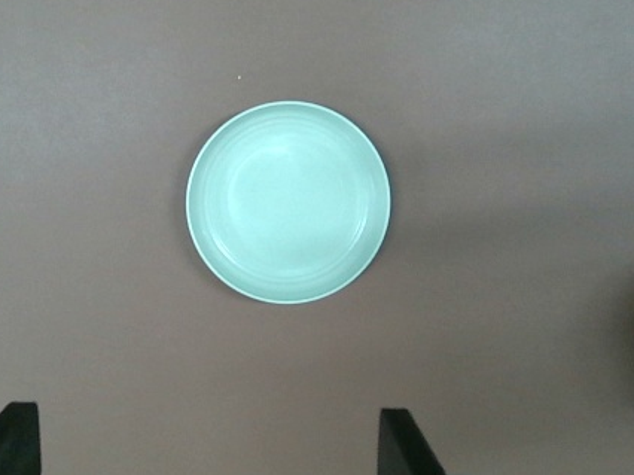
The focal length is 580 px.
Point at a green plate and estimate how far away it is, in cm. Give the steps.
Location: (289, 185)
Edge pixels: (186, 202), (389, 202)
Span in pixels = 389 - 186 = 203 px
Physical span ~ 18.5 cm
Depth = focal length * physical span / span in pixels = 580 * 18.5 / 203 = 52.9 cm
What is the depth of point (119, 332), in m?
0.567
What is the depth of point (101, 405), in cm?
57.7
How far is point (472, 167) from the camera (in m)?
0.531
